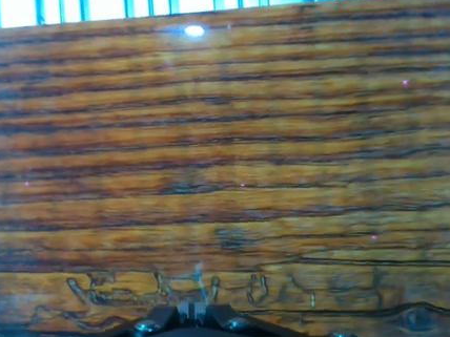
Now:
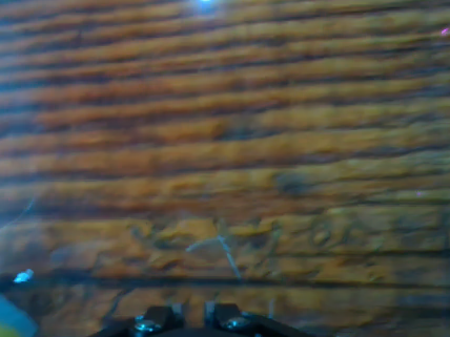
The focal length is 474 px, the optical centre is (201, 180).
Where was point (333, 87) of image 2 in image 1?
[275, 146]
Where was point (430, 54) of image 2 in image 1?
[367, 118]
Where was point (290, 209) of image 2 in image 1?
[231, 264]
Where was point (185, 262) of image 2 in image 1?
[125, 315]
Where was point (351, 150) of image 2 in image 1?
[291, 208]
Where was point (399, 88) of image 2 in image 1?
[337, 150]
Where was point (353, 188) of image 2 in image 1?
[293, 245]
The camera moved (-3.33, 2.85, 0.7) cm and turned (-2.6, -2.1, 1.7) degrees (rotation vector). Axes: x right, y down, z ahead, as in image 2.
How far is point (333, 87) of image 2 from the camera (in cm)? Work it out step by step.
Match in image 1: (275, 146)
Lens distortion: small
Without the rotation = (275, 146) rotated by (2.6, 2.1, -1.7) degrees = (292, 122)
Disparity in x = 292 - 333 = -41 px
Pixels from centre = 292 - 201 = 91 px
Depth = (focal length · move right - pixels from centre · move ahead) / disparity = (474 · (-3.33) - 91 · 0.7) / (-41) = (-1578.42 - 63.7) / (-41) = -1642.12 / (-41) = 40.1 cm
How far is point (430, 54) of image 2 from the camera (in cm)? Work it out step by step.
Match in image 1: (367, 118)
Lens distortion: small
Without the rotation = (367, 118) rotated by (2.6, 2.1, -1.7) degrees = (386, 90)
Disparity in x = 386 - 430 = -44 px
Pixels from centre = 386 - 201 = 185 px
Depth = (focal length · move right - pixels from centre · move ahead) / disparity = (474 · (-3.33) - 185 · 0.7) / (-44) = (-1578.42 - 129.5) / (-44) = -1707.92 / (-44) = 38.8 cm
